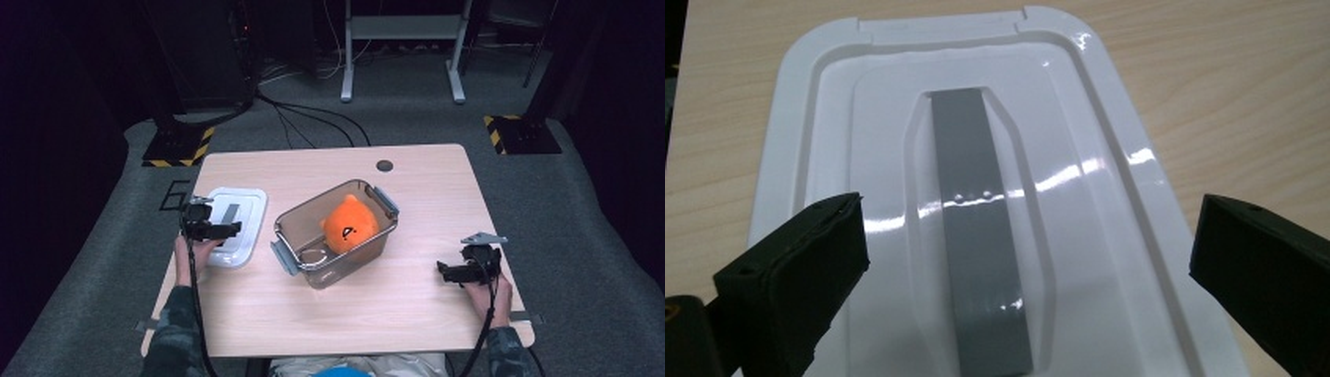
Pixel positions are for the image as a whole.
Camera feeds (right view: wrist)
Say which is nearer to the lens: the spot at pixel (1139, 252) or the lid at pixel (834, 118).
The spot at pixel (1139, 252)
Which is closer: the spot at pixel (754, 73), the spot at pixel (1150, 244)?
The spot at pixel (1150, 244)
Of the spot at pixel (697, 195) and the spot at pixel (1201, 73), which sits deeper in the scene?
The spot at pixel (1201, 73)
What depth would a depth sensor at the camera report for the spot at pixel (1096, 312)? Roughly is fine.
Approx. 5 inches
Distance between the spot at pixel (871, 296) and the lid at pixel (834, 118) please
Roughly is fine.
Approx. 4 inches
